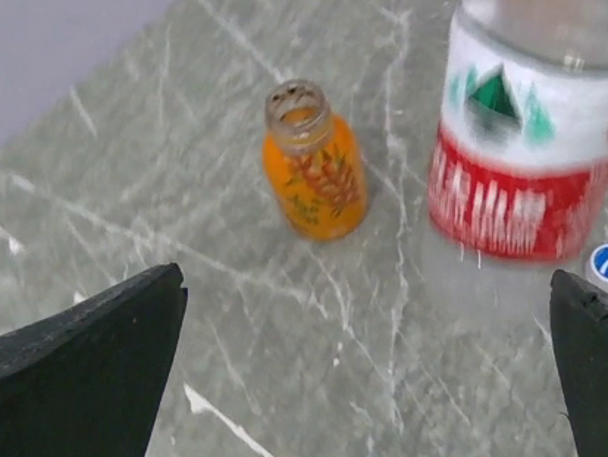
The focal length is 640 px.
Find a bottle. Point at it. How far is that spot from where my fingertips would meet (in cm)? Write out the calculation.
Where the fingertips would meet: pixel (364, 284), depth ≈ 14.9 cm
Bottle: pixel (312, 155), depth ≈ 38.4 cm
Forward = object depth - fingertip depth = 38.4 - 14.9 = 23.5 cm
Right of the fingertips ≈ -4.1 cm
Down from the fingertips ≈ -5.1 cm
Distance = √(forward² + right² + down²) = √(23.5² + (-4.1)² + (-5.1)²) = 24.4 cm
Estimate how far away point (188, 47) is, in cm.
56.4
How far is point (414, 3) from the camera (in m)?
0.574
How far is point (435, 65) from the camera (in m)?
0.534
